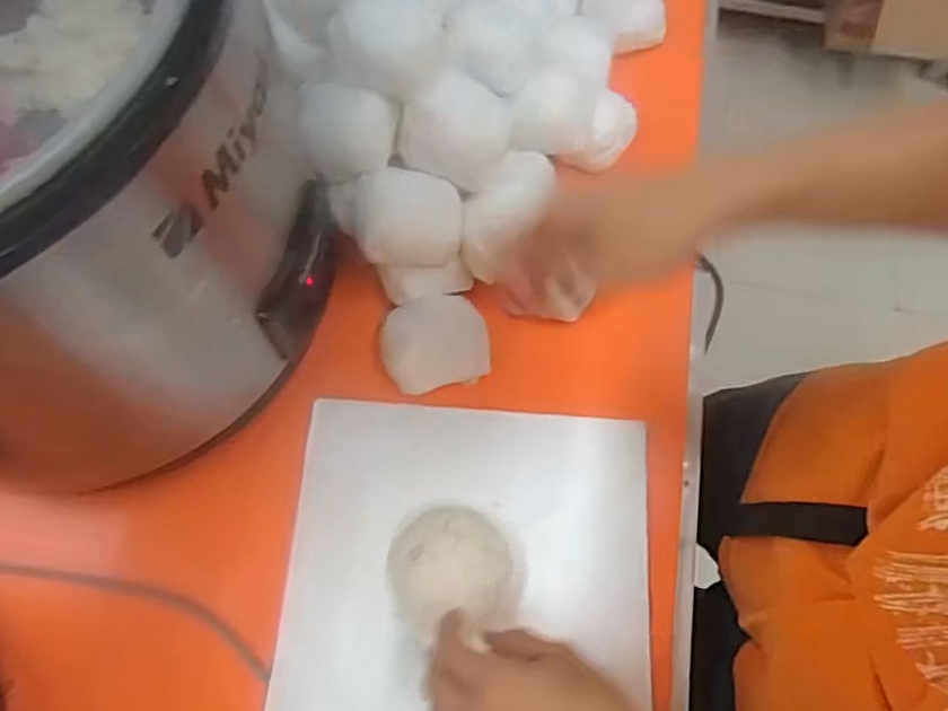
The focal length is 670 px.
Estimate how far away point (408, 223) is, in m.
0.506
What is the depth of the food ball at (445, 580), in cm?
48.2
